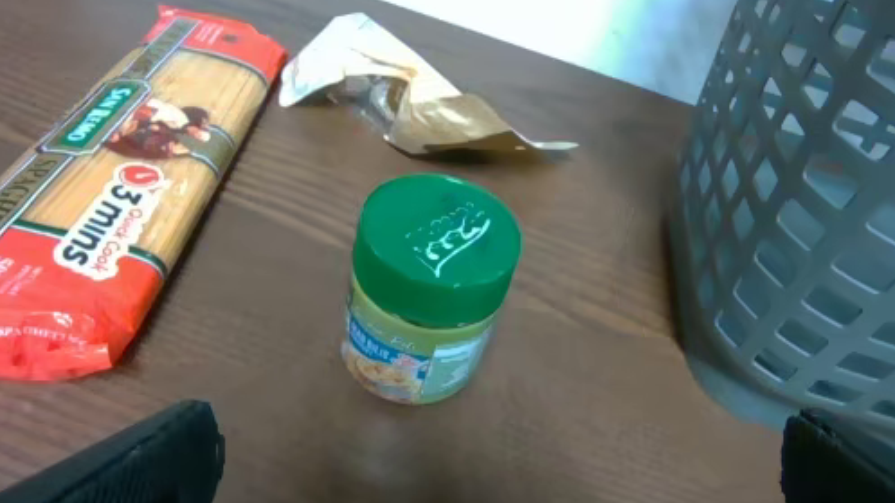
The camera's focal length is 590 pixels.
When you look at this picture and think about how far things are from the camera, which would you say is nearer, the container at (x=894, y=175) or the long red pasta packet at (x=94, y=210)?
the container
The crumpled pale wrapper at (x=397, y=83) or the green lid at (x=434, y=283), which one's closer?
the green lid
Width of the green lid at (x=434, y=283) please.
0.060 m
